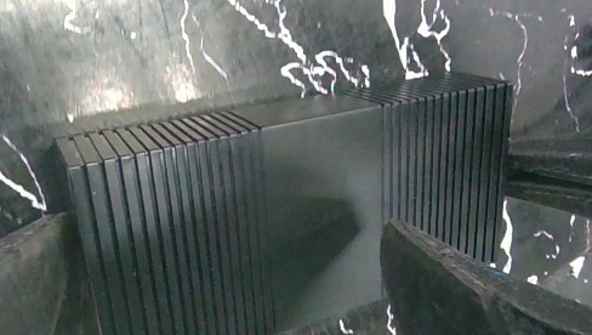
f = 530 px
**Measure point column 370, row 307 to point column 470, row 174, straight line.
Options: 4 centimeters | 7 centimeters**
7 centimeters

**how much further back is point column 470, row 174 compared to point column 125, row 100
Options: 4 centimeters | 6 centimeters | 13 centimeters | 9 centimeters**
4 centimeters

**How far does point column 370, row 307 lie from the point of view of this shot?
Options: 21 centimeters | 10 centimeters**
21 centimeters

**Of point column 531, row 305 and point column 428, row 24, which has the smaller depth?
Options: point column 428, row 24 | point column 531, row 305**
point column 531, row 305

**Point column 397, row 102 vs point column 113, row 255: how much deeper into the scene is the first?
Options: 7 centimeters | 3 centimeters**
3 centimeters

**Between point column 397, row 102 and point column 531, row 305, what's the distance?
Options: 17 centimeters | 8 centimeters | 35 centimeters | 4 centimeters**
8 centimeters

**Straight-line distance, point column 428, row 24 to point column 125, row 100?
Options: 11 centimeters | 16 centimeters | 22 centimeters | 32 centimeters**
11 centimeters

